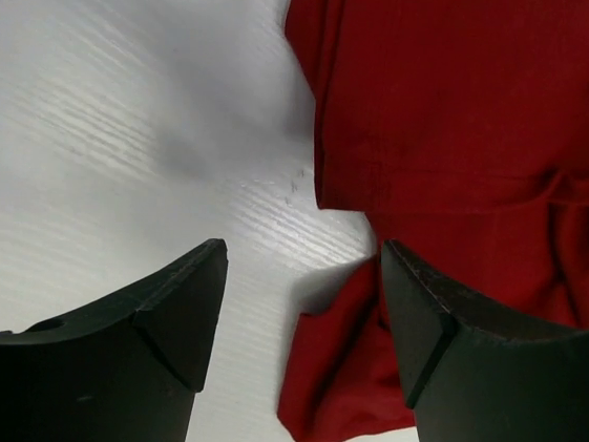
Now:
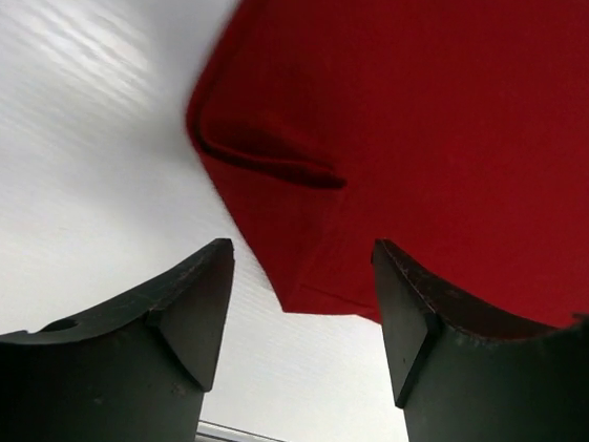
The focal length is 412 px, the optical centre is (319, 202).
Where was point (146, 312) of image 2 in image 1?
on the gripper
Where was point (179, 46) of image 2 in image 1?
hidden
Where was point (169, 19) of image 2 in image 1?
hidden
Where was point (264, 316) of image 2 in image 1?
out of view
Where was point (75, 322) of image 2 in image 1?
on the gripper
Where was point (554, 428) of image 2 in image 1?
on the gripper
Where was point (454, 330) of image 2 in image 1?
on the gripper
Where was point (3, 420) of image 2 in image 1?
on the gripper
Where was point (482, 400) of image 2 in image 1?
on the gripper
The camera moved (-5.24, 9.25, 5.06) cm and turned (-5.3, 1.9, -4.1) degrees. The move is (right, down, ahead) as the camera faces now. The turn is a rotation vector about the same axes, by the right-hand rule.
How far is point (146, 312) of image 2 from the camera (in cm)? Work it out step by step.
Match in image 1: it moves with the camera, so can't triangulate
Depth ~ 8.8 cm
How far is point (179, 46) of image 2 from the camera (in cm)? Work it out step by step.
Match in image 1: hidden, so can't triangulate
Depth ~ 14.6 cm
